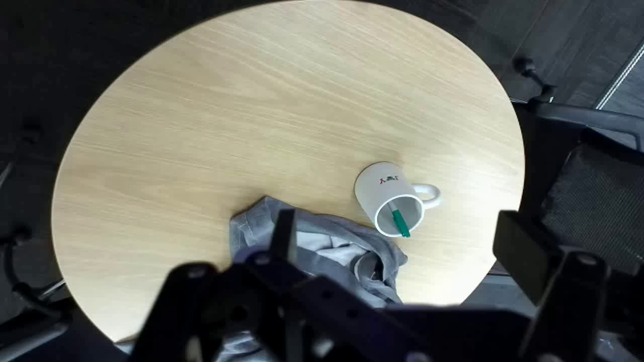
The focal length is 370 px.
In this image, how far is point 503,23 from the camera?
134.7cm

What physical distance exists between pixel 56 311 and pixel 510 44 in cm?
167.3

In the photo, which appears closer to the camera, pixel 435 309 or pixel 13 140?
pixel 435 309

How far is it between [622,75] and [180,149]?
1.842 metres

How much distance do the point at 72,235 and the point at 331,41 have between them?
523 millimetres

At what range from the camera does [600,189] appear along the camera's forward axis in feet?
3.376

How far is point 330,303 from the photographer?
0.088 m

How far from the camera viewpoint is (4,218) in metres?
1.297

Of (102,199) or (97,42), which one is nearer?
(102,199)

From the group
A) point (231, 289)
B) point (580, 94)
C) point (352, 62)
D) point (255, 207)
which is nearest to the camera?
point (231, 289)

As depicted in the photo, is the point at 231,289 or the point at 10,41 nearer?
the point at 231,289

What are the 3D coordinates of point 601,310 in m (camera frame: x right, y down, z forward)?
(0.065, 0.030, 0.086)

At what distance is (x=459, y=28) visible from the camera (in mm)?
1321

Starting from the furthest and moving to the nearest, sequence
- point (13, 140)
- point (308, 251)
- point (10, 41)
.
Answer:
point (13, 140) → point (10, 41) → point (308, 251)

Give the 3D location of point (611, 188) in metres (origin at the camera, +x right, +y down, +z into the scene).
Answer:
(0.772, 0.017, 0.998)

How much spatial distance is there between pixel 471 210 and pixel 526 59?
3.158 ft

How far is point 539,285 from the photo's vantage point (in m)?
0.129

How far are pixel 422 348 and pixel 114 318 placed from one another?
81.2 cm

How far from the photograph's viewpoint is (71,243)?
615mm

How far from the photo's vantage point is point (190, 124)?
560 millimetres

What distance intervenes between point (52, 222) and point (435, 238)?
0.717m

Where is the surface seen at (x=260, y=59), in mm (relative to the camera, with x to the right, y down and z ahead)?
(-93, -177, 534)

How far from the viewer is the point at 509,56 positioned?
1.420 meters
